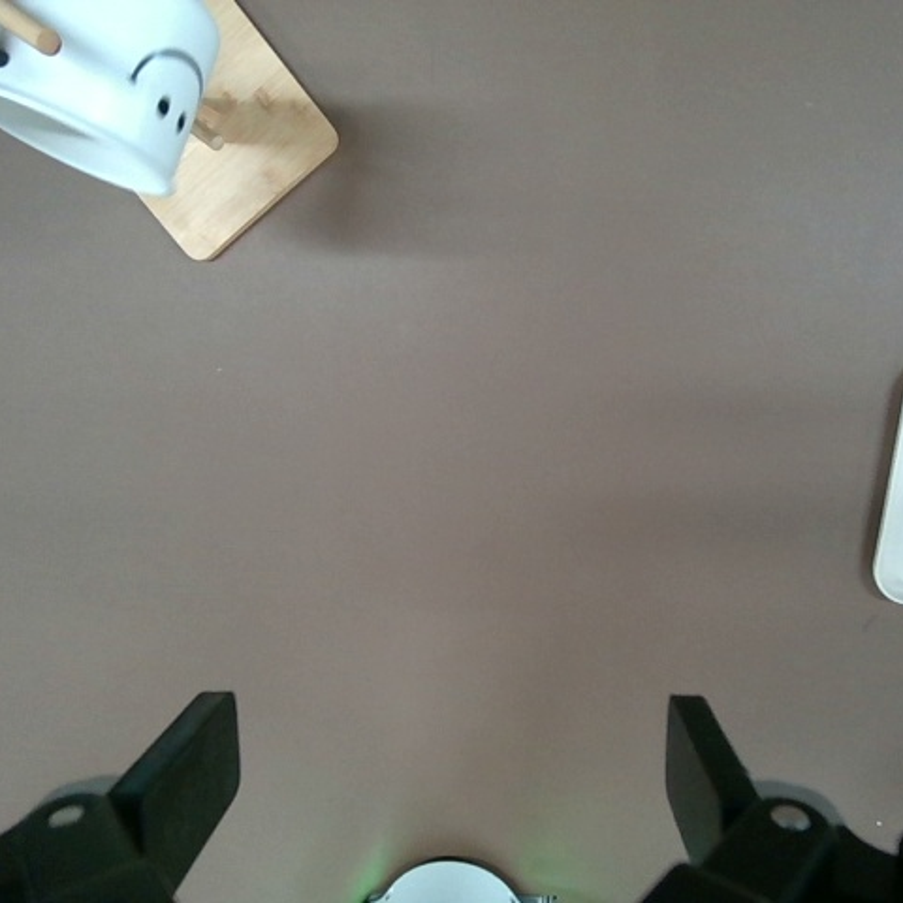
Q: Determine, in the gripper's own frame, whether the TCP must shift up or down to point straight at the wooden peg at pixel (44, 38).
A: Up
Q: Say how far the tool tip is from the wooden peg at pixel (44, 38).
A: 11.6 in
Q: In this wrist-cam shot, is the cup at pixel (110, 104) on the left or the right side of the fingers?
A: Left
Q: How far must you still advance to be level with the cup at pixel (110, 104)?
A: 6.7 in
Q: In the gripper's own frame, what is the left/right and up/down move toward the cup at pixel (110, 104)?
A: Left by 6.3 in; up by 8.0 in
